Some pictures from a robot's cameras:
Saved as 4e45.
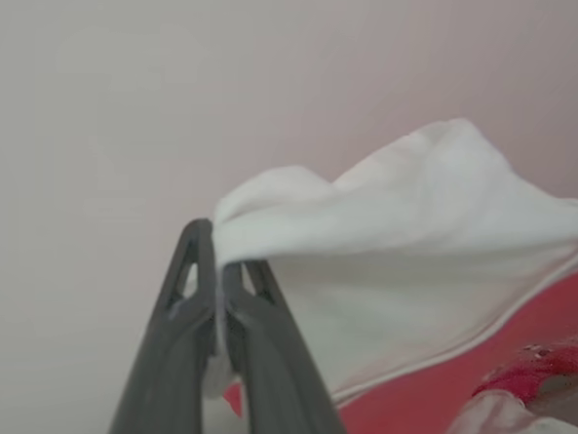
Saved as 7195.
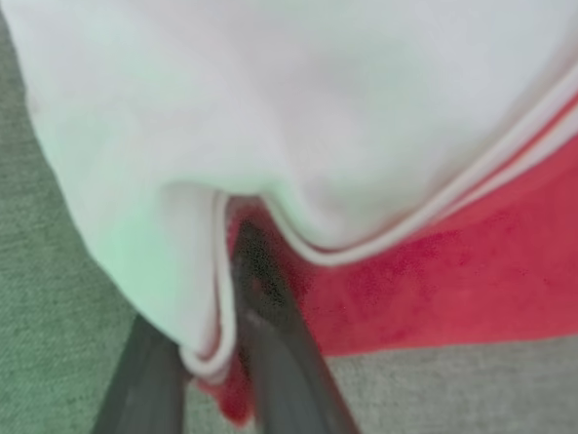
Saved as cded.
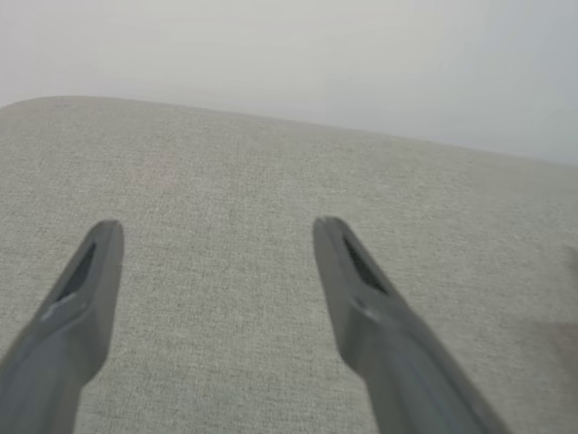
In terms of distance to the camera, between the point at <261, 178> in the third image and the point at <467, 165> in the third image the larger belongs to the point at <467, 165> in the third image.
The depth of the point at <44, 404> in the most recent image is 0.062 m.
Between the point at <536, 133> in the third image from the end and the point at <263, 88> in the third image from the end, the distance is 0.185 m.
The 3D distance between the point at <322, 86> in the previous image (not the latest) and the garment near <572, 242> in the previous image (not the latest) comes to 0.058 m.
